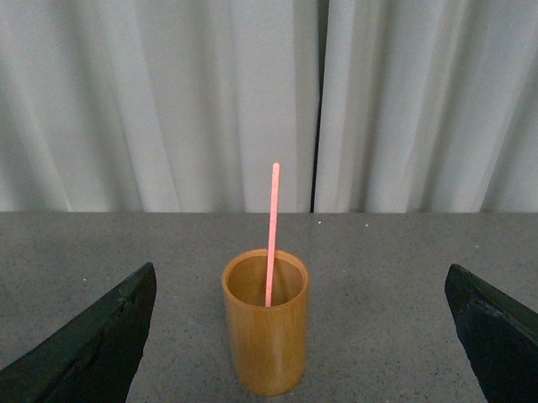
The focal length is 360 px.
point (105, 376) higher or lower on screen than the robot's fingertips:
lower
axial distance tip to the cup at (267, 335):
12.8 cm
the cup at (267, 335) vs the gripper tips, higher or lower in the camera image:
lower
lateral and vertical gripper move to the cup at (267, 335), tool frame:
left by 0.6 cm / down by 19.0 cm
